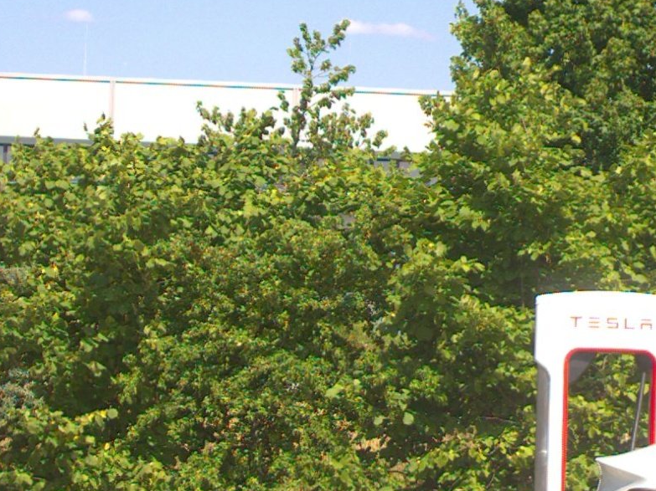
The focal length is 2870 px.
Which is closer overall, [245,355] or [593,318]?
[593,318]

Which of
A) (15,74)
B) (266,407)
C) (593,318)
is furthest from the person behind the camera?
(15,74)

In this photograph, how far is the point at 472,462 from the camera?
687 inches

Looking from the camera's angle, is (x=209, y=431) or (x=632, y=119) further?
(x=632, y=119)

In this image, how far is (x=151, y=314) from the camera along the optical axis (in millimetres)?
17425

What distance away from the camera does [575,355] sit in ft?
50.0

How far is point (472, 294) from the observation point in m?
17.2

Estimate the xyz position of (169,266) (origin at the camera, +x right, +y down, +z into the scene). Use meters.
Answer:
(-0.93, 0.12, 16.92)

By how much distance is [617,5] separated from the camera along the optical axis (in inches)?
796

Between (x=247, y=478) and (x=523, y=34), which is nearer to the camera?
(x=247, y=478)

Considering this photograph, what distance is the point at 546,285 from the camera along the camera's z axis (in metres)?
17.5

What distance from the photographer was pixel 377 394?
57.1 ft

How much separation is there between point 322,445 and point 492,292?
55.4 inches

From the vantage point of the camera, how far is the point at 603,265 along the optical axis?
55.9ft

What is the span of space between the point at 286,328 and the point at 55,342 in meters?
1.44

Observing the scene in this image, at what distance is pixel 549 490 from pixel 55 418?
3.07 metres

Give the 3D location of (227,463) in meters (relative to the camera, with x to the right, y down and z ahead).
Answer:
(-0.62, 1.34, 17.71)

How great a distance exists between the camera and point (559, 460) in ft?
49.9

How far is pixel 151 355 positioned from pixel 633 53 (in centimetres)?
450

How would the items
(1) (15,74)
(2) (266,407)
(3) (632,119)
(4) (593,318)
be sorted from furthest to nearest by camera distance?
(1) (15,74), (3) (632,119), (2) (266,407), (4) (593,318)

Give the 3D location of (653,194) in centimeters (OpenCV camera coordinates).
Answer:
(219, -34, 1935)

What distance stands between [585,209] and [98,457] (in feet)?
10.8

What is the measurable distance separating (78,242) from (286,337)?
1421 millimetres
